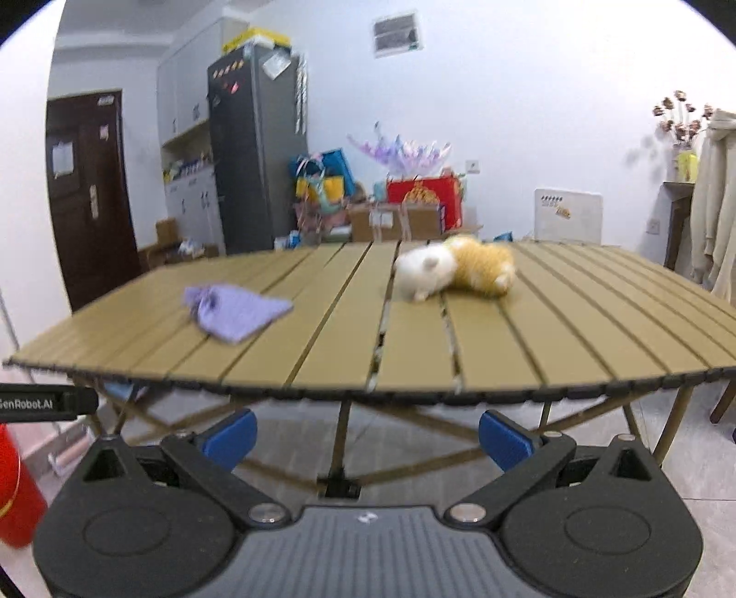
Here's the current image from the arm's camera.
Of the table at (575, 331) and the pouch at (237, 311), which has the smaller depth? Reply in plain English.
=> Between the table at (575, 331) and the pouch at (237, 311), the one that comes first in depth is the table.
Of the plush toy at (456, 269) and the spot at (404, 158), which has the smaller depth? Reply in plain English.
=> Between the plush toy at (456, 269) and the spot at (404, 158), the one that comes first in depth is the plush toy at (456, 269).
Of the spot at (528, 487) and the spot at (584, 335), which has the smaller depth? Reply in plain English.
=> Between the spot at (528, 487) and the spot at (584, 335), the one that comes first in depth is the spot at (528, 487).
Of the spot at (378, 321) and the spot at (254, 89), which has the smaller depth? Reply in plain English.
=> Between the spot at (378, 321) and the spot at (254, 89), the one that comes first in depth is the spot at (378, 321).
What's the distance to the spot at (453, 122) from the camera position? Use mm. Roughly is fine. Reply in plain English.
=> The photo places the spot at (453, 122) at a depth of 1842mm.
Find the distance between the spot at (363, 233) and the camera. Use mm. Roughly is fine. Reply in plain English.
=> Relative to the camera, the spot at (363, 233) sits at a depth of 1782mm.
